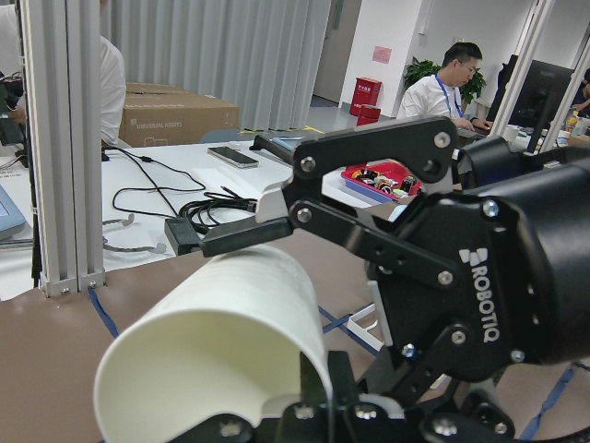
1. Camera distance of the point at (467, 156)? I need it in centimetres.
I'd estimate 23.6 centimetres.
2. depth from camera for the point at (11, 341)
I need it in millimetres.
The camera is 439 millimetres from the point at (11, 341).
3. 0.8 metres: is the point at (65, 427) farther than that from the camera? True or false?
false
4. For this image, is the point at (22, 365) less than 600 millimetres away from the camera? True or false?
true
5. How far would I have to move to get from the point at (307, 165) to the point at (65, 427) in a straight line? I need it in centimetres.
35.3 centimetres
